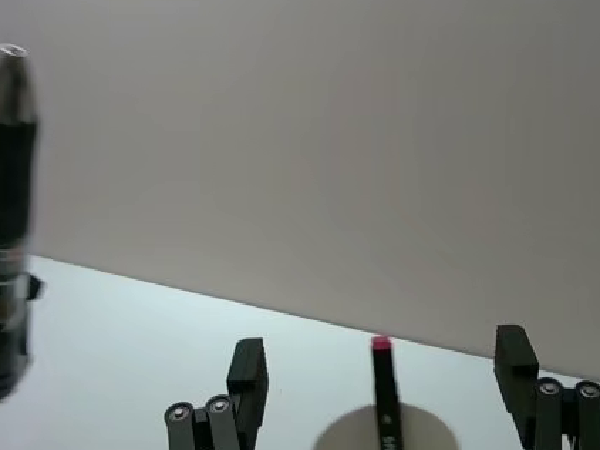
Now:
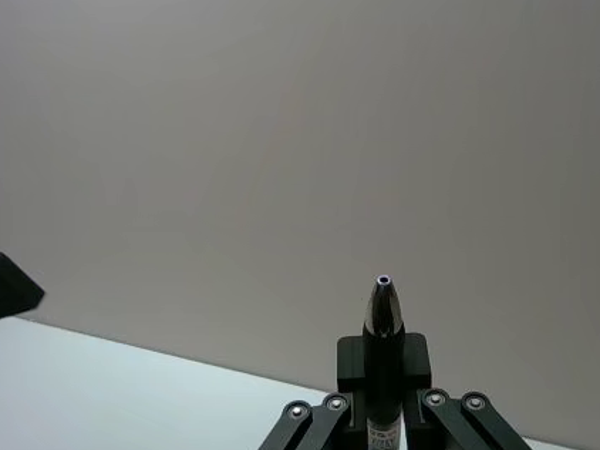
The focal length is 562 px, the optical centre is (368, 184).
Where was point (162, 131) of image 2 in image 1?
[172, 78]
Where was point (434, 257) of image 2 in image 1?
[433, 196]
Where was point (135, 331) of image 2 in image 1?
[155, 269]
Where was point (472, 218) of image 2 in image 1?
[469, 159]
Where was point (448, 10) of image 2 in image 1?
out of view
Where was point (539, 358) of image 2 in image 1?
[532, 290]
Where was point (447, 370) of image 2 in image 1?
[446, 302]
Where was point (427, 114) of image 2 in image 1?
[425, 58]
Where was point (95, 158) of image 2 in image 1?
[109, 106]
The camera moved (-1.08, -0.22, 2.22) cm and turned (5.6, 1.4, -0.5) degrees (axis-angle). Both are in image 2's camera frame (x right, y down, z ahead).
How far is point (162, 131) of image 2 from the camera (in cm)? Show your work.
Match in image 1: (172, 78)
Lens distortion: small
Without the rotation = (172, 78) rotated by (-5.6, -1.4, 0.5) degrees = (160, 132)
Disparity in x = 160 - 162 = -2 px, too small to triangulate
Depth: about 59.4 cm
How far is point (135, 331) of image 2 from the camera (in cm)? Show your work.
Match in image 1: (155, 269)
Lens distortion: small
Without the rotation = (155, 269) rotated by (-5.6, -1.4, 0.5) degrees = (134, 325)
Disparity in y = 325 - 331 = -6 px, too small to triangulate
Depth: about 70.7 cm
